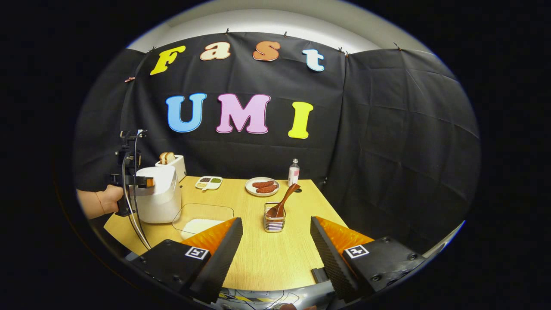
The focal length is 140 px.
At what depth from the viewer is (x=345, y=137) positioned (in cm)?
95.0

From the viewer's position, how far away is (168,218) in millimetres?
358

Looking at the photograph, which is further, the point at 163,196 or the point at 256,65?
the point at 256,65

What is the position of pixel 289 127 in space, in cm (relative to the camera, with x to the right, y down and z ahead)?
(8.8, -24.1, 93.6)

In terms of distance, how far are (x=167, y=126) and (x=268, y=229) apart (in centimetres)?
100.2

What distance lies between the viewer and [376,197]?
0.695 metres

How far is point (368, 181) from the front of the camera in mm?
765

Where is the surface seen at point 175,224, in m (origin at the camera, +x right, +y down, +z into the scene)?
(-0.349, 0.264, 0.323)

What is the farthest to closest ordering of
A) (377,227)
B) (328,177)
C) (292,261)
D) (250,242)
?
(328,177)
(377,227)
(250,242)
(292,261)

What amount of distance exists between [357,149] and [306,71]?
753mm

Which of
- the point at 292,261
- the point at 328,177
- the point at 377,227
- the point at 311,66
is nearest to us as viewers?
the point at 292,261

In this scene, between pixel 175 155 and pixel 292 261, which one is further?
pixel 175 155

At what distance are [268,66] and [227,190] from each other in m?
0.963

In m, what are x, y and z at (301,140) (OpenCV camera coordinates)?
(0.185, -0.142, 0.983)

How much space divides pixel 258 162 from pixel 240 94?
55.1 cm

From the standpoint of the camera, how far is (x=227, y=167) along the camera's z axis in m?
0.952

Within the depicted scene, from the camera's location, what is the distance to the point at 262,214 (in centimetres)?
54.8

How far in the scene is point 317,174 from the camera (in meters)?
1.097

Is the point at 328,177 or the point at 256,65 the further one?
the point at 328,177

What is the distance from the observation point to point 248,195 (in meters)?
0.702

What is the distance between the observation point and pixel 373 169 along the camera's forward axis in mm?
738

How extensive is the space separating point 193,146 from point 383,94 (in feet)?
4.569

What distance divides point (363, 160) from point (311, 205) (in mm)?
523
